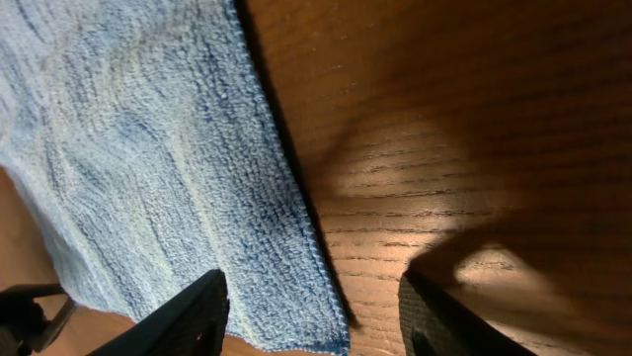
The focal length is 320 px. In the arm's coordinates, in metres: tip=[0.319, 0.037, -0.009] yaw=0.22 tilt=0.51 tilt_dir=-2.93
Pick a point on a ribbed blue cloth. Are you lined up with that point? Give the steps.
Ribbed blue cloth: pixel (143, 159)
Where the gripper would land: (327, 275)
Error right in the picture ≈ -0.086 m
Error up in the picture ≈ 0.023 m
Picture right, in the arm's axes = (cos(yaw), sin(yaw)) = (cos(0.22), sin(0.22)) = (0.976, 0.218)
Picture up, in the arm's axes = (-sin(yaw), cos(yaw)) = (-0.218, 0.976)
Move = error right * picture right + error up * picture up = -0.086 * (0.976, 0.218) + 0.023 * (-0.218, 0.976) = (-0.089, 0.004) m
Goal = tip + move = (0.319, 0.037) + (-0.089, 0.004) = (0.230, 0.041) m
Length of the move = sqrt((-0.089)^2 + 0.004^2) = 0.089 m
Lined up (within 0.02 m)? 0.089 >= 0.02, so no
